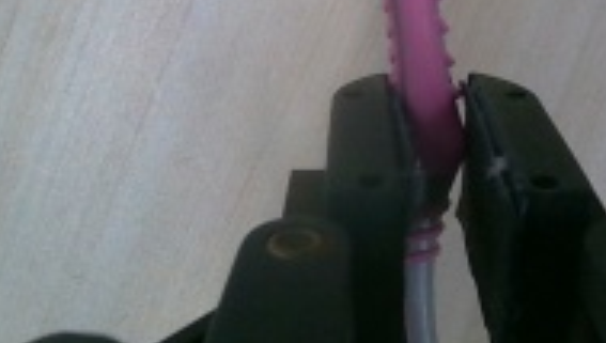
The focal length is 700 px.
**Which lies at the greater depth: point (399, 171) or point (72, 299)?**
Point (72, 299)

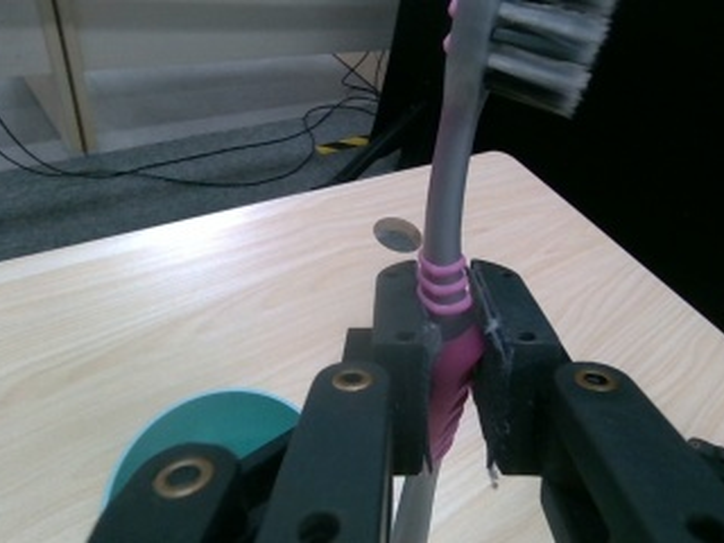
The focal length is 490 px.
**Which lies at the greater depth: point (338, 102) or the brush handle at pixel (446, 188)?**
Point (338, 102)

